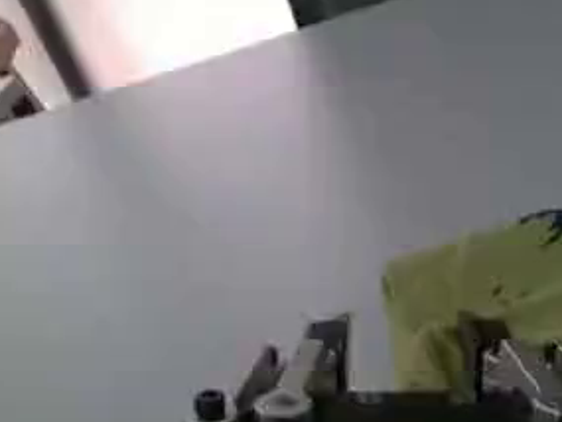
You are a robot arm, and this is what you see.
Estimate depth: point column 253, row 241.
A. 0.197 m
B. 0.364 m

B. 0.364 m

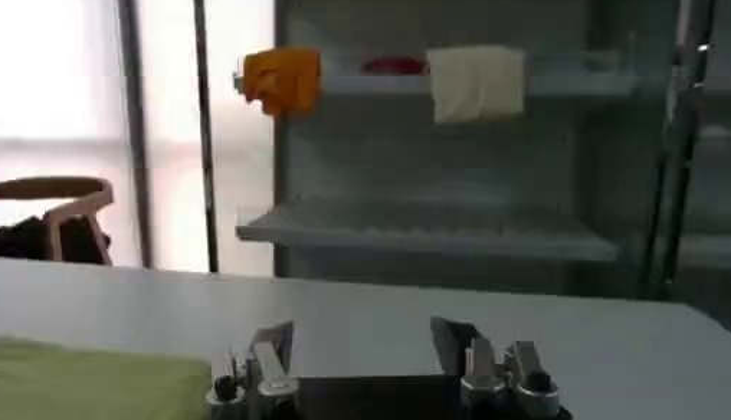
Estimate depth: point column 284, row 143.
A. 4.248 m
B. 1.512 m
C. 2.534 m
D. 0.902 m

B. 1.512 m

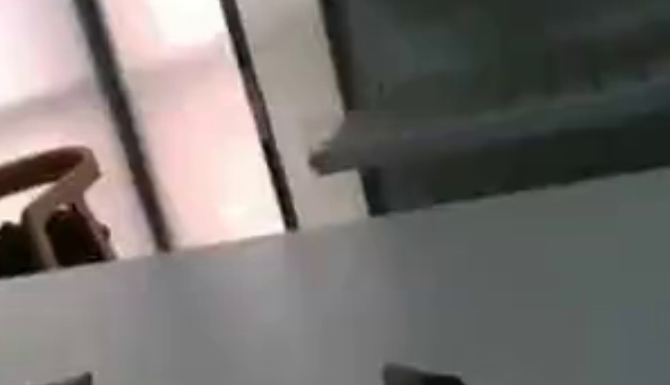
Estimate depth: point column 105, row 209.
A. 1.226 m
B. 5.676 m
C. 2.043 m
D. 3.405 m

C. 2.043 m

